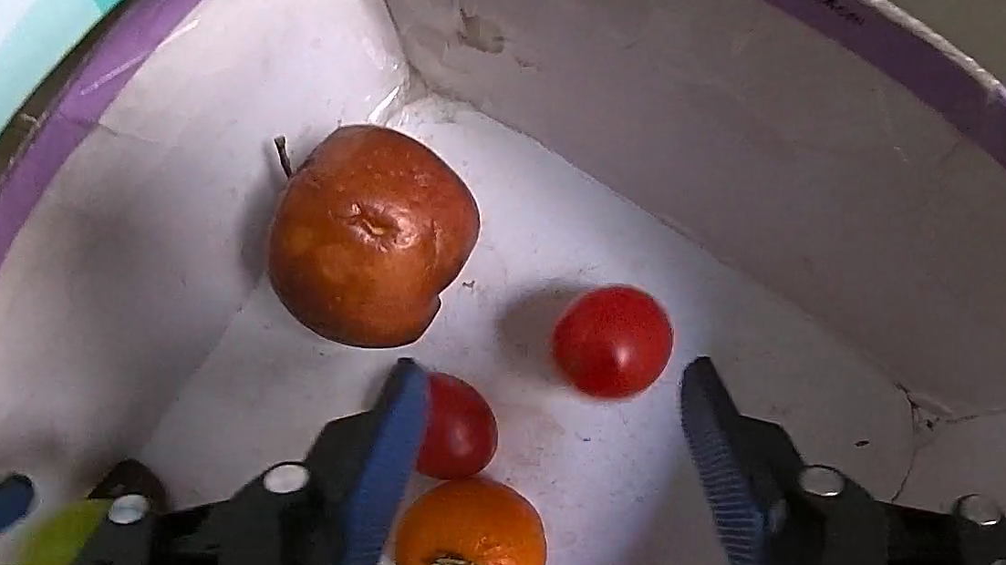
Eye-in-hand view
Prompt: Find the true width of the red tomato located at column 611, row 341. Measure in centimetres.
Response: About 3.5 centimetres

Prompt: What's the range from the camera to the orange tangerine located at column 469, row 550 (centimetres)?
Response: About 12.9 centimetres

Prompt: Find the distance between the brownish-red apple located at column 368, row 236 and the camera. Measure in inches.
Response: About 5.5 inches

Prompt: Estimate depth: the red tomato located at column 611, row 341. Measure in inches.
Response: About 6.0 inches

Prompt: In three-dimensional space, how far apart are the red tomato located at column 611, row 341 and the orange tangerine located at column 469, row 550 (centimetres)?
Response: About 6.9 centimetres

